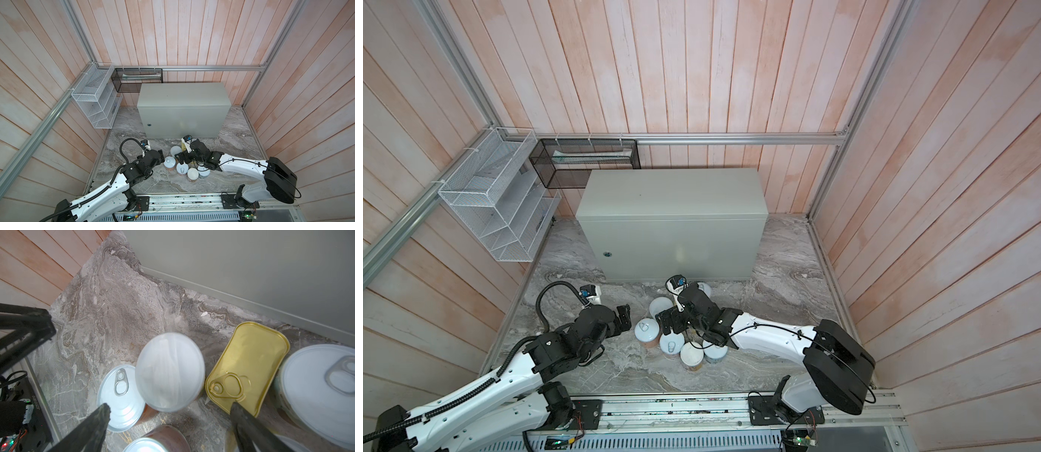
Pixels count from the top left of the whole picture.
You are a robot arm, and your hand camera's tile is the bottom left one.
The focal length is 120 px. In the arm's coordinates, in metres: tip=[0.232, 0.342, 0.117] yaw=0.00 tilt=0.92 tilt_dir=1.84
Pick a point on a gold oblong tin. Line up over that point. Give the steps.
Gold oblong tin: at (249, 362)
Spot straight below the gripper: (175, 407)
Error right in the picture: about 0.077 m
Error up in the picture: about 0.041 m
Picture right, in the arm's axes = (cos(yaw), sin(yaw)) = (cos(0.00), sin(0.00)) = (1.000, 0.000)
Picture up, in the arm's axes = (-sin(yaw), cos(yaw)) = (0.000, 1.000)
Move = error right * picture right + error up * picture up = 0.077 * (1.000, 0.000) + 0.041 * (0.000, 1.000) = (0.077, 0.041) m
Goal = tip + move = (0.232, 0.342) + (0.077, 0.041) = (0.309, 0.383) m
Distance to move = sqrt(0.077^2 + 0.041^2) = 0.087 m
Already lined up (within 0.02 m)? 0.087 >= 0.02, so no
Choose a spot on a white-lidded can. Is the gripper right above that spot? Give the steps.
White-lidded can: at (168, 371)
Spot straight below the gripper: (175, 407)
Error right in the picture: about -0.005 m
Error up in the picture: about 0.030 m
Picture right, in the arm's axes = (cos(yaw), sin(yaw)) = (cos(0.00), sin(0.00)) = (1.000, 0.000)
Picture up, in the arm's axes = (-sin(yaw), cos(yaw)) = (0.000, 1.000)
Move = error right * picture right + error up * picture up = -0.005 * (1.000, 0.000) + 0.030 * (0.000, 1.000) = (-0.005, 0.030) m
Goal = tip + move = (0.232, 0.342) + (-0.005, 0.030) = (0.227, 0.372) m
Distance to move = sqrt((-0.005)^2 + 0.030^2) = 0.030 m
Lined up (within 0.02 m)? 0.030 >= 0.02, so no
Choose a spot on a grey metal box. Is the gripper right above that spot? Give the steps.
Grey metal box: at (249, 268)
Spot straight below the gripper: (175, 407)
Error right in the picture: about 0.095 m
Error up in the picture: about 0.140 m
Picture right, in the arm's axes = (cos(yaw), sin(yaw)) = (cos(0.00), sin(0.00)) = (1.000, 0.000)
Picture up, in the arm's axes = (-sin(yaw), cos(yaw)) = (0.000, 1.000)
Move = error right * picture right + error up * picture up = 0.095 * (1.000, 0.000) + 0.140 * (0.000, 1.000) = (0.095, 0.140) m
Goal = tip + move = (0.232, 0.342) + (0.095, 0.140) = (0.327, 0.482) m
Distance to move = sqrt(0.095^2 + 0.140^2) = 0.169 m
Lined up (within 0.02 m)? 0.169 >= 0.02, so no
